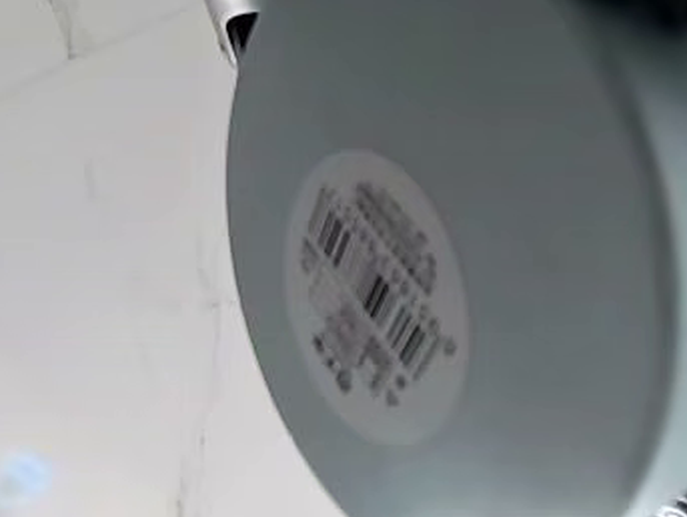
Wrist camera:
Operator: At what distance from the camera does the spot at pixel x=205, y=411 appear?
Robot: 62.8 centimeters.
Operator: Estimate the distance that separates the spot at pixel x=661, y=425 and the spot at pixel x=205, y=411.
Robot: 60.9 centimeters.
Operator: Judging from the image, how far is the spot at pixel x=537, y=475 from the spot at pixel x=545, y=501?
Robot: 0.3 centimeters.
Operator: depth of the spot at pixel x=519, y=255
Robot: 6.4 centimeters.
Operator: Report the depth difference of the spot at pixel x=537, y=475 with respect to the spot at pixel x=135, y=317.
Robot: -53.0 centimeters.
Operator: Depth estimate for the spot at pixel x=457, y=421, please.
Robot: 7.2 centimeters.
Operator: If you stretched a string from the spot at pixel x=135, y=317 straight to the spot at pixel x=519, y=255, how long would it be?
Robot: 56.9 centimeters.
